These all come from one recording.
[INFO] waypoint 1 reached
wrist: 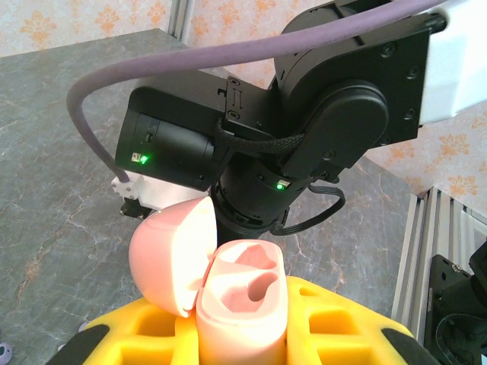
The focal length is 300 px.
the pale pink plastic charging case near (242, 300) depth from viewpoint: 7.5 centimeters
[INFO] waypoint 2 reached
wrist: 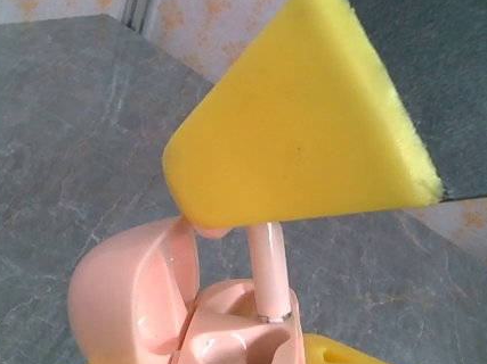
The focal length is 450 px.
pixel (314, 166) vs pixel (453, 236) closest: pixel (314, 166)
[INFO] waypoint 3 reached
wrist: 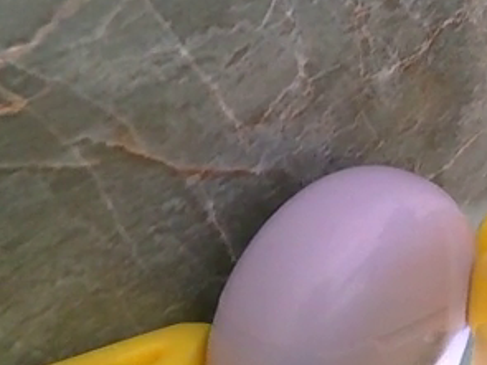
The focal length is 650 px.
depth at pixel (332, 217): 8.3 centimeters
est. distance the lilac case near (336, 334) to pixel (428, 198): 2.5 centimeters
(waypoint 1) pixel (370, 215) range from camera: 51.4 centimeters
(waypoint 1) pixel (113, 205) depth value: 36.5 centimeters
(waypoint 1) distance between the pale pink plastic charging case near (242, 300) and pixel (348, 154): 10.1 centimeters
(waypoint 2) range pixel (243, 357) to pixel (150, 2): 77.4 centimeters
